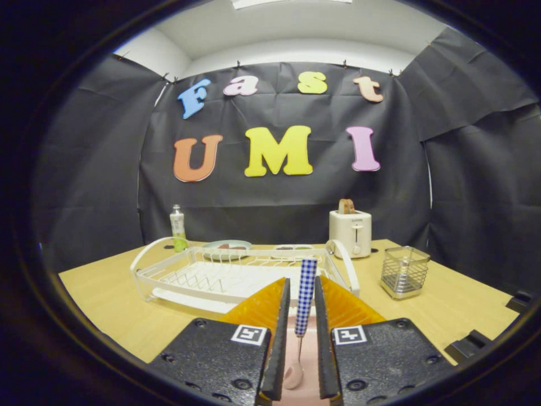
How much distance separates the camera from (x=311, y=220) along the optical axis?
2.815 ft

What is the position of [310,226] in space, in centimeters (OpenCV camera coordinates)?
(19.0, 13.3, 85.7)

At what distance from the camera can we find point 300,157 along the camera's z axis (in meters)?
0.879

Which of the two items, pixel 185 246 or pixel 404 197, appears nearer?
pixel 185 246

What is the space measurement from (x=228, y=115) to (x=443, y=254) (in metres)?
1.482

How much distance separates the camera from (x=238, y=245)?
0.741m

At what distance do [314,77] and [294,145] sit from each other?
0.611 meters

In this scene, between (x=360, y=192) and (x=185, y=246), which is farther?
(x=360, y=192)

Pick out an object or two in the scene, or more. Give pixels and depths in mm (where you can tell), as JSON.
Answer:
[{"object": "white rack", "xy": [210, 276], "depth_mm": 405}, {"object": "toaster", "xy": [350, 232], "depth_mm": 519}, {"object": "pink plate", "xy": [309, 355]}, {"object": "wire basket", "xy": [404, 272]}, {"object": "table", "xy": [447, 316]}, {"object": "spoon", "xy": [305, 299], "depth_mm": 123}]

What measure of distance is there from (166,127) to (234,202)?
2.534 ft

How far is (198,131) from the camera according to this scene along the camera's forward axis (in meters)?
0.929

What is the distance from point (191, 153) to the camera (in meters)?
0.929

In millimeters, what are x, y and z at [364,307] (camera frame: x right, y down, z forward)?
(53, 72, 80)

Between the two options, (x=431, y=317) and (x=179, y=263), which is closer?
(x=431, y=317)

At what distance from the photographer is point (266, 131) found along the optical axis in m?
0.896

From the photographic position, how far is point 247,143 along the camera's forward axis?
35.56 inches

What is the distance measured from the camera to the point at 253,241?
0.884 meters

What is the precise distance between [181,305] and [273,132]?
92.3 centimetres
